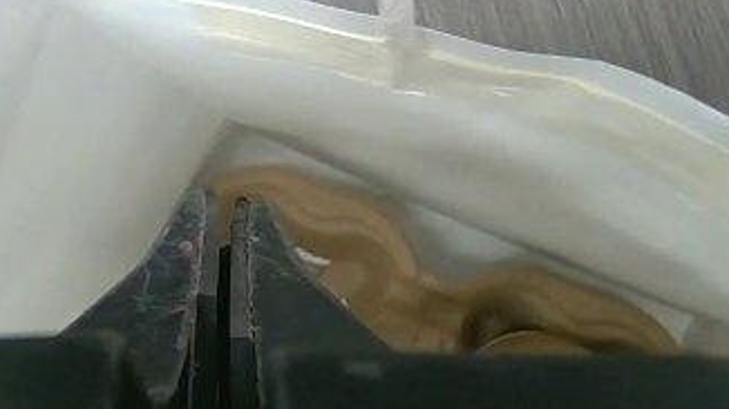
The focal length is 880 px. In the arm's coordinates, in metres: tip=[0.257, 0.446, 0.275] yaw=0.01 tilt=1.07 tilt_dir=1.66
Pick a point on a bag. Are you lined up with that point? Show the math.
Bag: pixel (633, 153)
Spot straight below the gripper: (321, 260)
Gap right in the picture ≈ 0.073 m
Gap up in the picture ≈ 0.013 m
Picture right, in the arm's axes = (cos(yaw), sin(yaw)) = (cos(0.01), sin(0.01)) = (1.000, 0.010)
Picture up, in the arm's axes = (-sin(yaw), cos(yaw)) = (-0.010, 1.000)
Move = gap right × picture right + gap up × picture up = 0.073 × (1.000, 0.010) + 0.013 × (-0.010, 1.000) = (0.073, 0.014) m
Goal = tip + move = (0.257, 0.446) + (0.073, 0.014) = (0.330, 0.460) m
Distance to move = √(0.073² + 0.014²) = 0.074 m
Lined up (within 0.02 m)? 0.074 ≥ 0.02, so no
